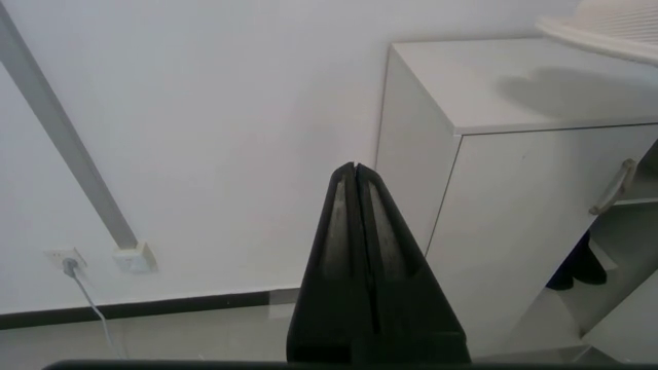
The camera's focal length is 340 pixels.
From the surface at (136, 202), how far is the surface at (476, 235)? Best guess: 27.6 inches.
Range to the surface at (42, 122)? Looks like 23.0 inches.
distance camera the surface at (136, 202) Maybe 29.7 inches.
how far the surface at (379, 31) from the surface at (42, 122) roughly 23.9 inches
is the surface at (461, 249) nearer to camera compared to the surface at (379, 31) yes
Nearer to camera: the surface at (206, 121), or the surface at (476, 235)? The surface at (476, 235) is in front.
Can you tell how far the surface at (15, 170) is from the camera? The camera is 26.3 inches from the surface at (15, 170).
